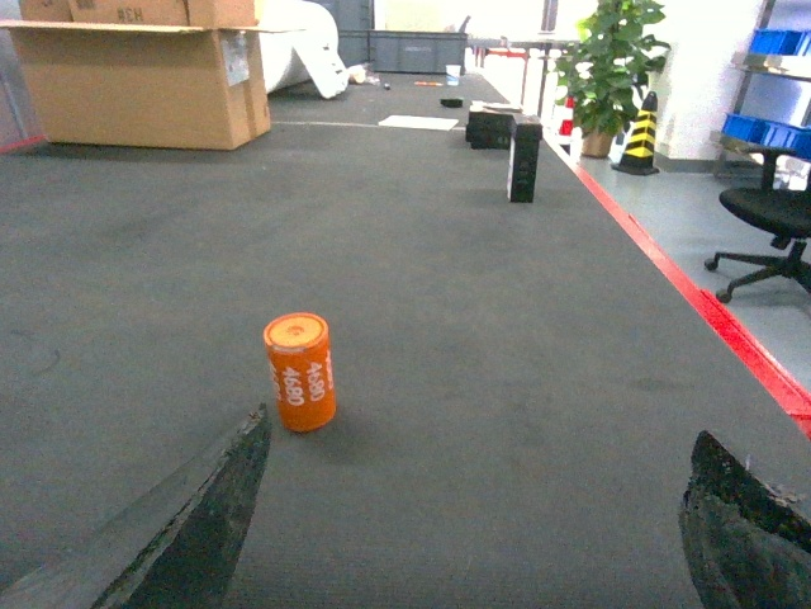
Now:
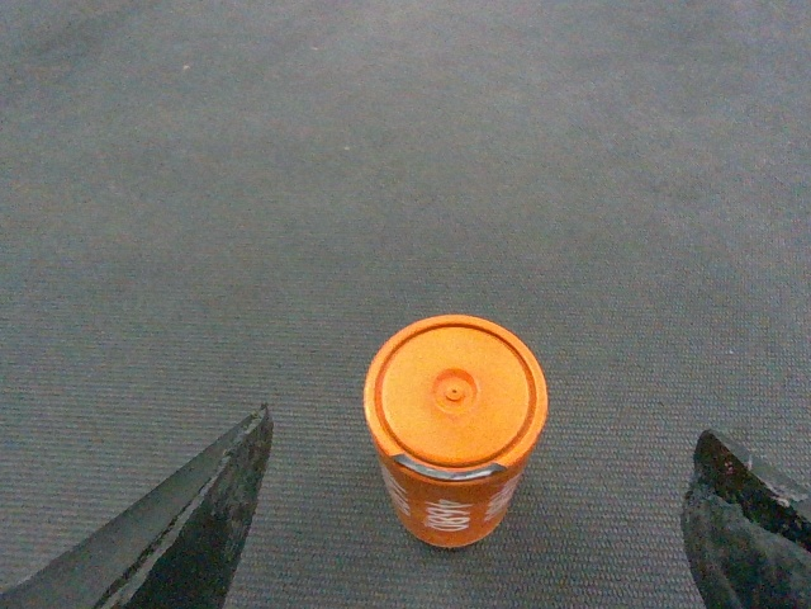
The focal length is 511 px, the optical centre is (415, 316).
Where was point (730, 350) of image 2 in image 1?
[454, 366]
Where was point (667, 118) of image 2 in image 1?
[464, 275]
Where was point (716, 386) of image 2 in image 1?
[443, 378]
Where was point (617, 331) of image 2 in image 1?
[403, 359]
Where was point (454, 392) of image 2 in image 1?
[293, 330]
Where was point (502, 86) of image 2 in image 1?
[379, 259]
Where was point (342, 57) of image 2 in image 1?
[292, 242]
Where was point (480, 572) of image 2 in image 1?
[313, 436]
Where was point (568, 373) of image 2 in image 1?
[374, 373]
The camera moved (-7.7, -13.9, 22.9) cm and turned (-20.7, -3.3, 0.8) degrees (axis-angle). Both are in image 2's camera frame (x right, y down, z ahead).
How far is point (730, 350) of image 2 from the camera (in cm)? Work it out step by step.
Match in image 1: (454, 366)
Lens distortion: small
Corrected for the turn = (454, 366) rotated by (20.7, 3.3, -0.8) degrees = (485, 177)
Shift in x = 485 - 730 = -245 px
Pixels from centre = 485 - 415 = 70 px
Depth = (focal length * move right - pixels from centre * move ahead) / shift = (511 * (-7.7) - 70 * 22.9) / (-245) = (-3934.7 - 1603) / (-245) = -5537.7 / (-245) = 22.6 cm
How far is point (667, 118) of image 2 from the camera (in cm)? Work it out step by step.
Match in image 1: (464, 275)
Lens distortion: small
Corrected for the turn = (464, 275) rotated by (20.7, 3.3, -0.8) degrees = (499, 72)
Shift in x = 499 - 667 = -168 px
Pixels from centre = 499 - 415 = 84 px
Depth = (focal length * move right - pixels from centre * move ahead) / shift = (511 * (-7.7) - 84 * 22.9) / (-168) = (-3934.7 - 1923.6) / (-168) = -5858.3 / (-168) = 34.9 cm
